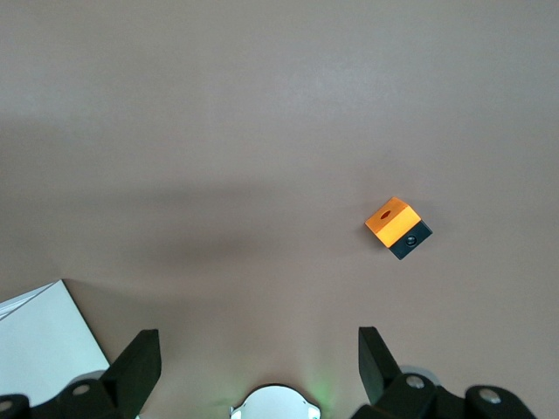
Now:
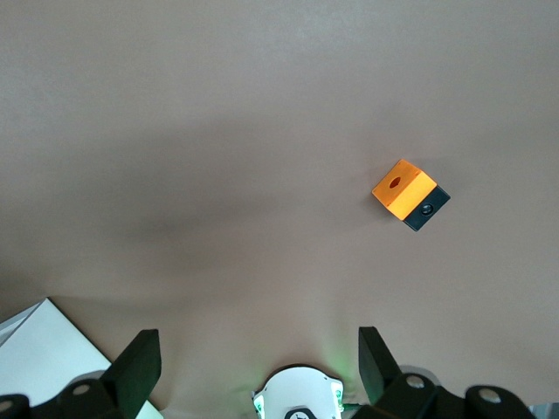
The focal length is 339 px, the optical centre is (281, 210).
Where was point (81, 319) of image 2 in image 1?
[86, 305]
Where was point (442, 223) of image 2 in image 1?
[426, 261]
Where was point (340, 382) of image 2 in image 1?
[317, 409]
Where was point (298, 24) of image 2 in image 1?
[317, 75]
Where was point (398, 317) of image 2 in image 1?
hidden
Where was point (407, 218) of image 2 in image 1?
[393, 246]
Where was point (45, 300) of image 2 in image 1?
[58, 282]
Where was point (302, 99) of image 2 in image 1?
[313, 135]
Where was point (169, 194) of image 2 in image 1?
[188, 199]
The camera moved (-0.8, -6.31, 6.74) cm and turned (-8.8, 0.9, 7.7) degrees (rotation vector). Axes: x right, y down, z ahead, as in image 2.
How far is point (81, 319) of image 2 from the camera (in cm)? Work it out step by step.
Match in image 1: (86, 305)
Lens distortion: small
Without the rotation = (86, 305) rotated by (8.8, -0.9, -7.7) degrees = (97, 276)
Disparity in y = 276 − 319 = -43 px
Pixels from centre = 276 − 210 = 66 px
Depth = (focal length × move down − pixels from centre × move ahead) ÷ disparity = (339 × (-6.31) − 66 × 6.74) ÷ (-43) = (-2139.09 − 444.84) ÷ (-43) = -2583.93 ÷ (-43) = 60.1 cm
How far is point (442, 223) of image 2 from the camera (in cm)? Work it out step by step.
Match in image 1: (426, 261)
Lens distortion: small
Without the rotation = (426, 261) rotated by (8.8, -0.9, -7.7) degrees = (421, 189)
Disparity in y = 189 − 223 = -34 px
Pixels from centre = 189 − 210 = -21 px
Depth = (focal length × move down − pixels from centre × move ahead) ÷ disparity = (339 × (-6.31) − (-21) × 6.74) ÷ (-34) = (-2139.09 − (-141.54)) ÷ (-34) = -1997.55 ÷ (-34) = 58.8 cm
